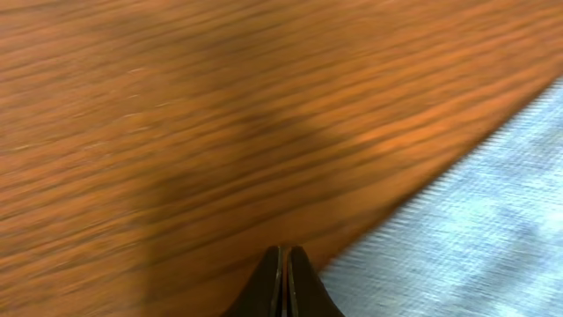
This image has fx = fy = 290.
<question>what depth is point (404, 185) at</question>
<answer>11.5 centimetres</answer>
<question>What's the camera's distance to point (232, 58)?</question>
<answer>12.4 centimetres</answer>
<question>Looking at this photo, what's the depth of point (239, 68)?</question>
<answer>12.4 centimetres</answer>
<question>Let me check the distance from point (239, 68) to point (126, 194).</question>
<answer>6.8 centimetres</answer>
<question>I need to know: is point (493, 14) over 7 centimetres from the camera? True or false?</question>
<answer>true</answer>
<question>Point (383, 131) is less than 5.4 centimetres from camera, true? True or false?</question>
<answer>false</answer>
